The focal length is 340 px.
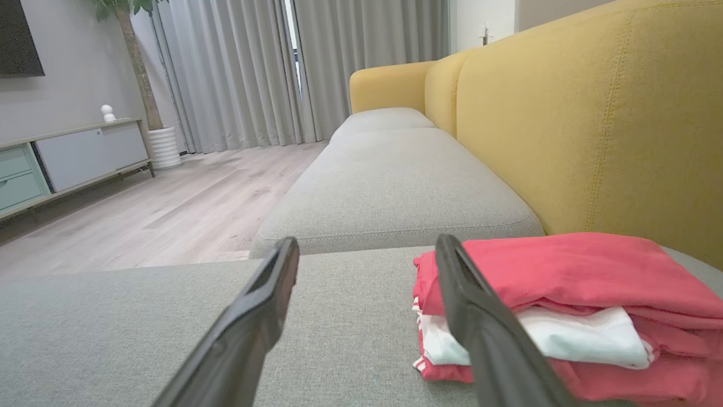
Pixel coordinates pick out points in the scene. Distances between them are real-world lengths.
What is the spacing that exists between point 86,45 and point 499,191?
341.8cm

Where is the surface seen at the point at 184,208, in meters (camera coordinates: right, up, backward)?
(-1.027, -0.029, -1.960)

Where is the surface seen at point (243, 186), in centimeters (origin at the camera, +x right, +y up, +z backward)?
(-78.8, 11.0, -227.5)

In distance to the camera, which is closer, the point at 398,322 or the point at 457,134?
the point at 398,322

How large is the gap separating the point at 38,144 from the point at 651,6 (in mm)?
2678

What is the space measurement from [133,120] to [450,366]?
3164 mm

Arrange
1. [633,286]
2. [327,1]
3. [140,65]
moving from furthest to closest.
[327,1] > [140,65] > [633,286]

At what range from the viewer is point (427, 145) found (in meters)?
1.13

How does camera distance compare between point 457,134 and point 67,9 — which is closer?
point 457,134

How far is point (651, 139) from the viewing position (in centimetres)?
47.0

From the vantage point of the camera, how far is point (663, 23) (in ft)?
1.44

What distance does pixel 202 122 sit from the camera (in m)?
3.75

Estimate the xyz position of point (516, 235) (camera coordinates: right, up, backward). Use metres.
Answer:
(0.269, -0.055, -0.584)

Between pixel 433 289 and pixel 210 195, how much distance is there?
2178 mm

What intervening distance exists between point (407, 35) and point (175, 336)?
3.61 m

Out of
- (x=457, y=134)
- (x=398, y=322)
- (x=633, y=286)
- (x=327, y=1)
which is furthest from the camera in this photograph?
(x=327, y=1)

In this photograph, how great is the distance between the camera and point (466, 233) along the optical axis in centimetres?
57.9

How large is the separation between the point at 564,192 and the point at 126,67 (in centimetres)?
374.3

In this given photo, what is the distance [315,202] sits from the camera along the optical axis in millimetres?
705

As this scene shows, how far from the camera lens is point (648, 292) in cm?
21.0

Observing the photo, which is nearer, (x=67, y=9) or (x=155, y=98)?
(x=67, y=9)

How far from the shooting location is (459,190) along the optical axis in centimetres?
69.4

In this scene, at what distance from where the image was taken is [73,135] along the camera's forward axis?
6.980 feet
